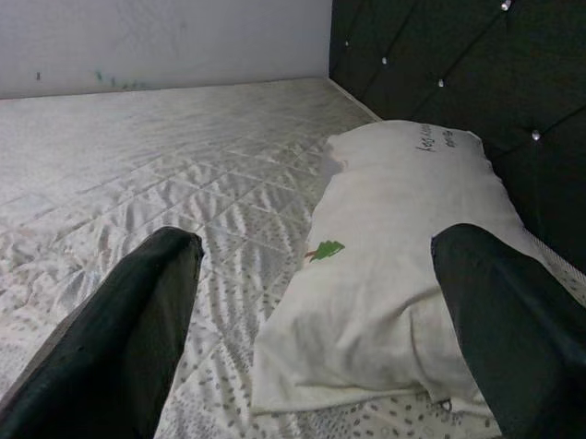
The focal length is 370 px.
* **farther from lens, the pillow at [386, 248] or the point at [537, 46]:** point at [537, 46]
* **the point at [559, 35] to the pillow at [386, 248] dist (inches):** 17.4
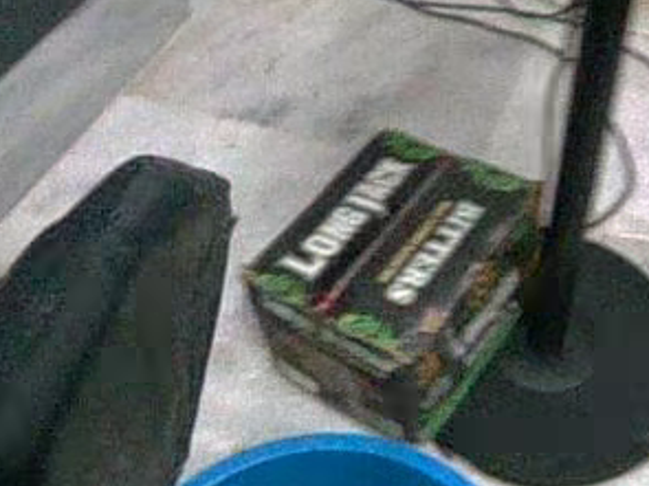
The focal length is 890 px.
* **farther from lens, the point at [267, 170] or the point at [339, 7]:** point at [339, 7]
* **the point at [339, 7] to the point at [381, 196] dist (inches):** 19.7
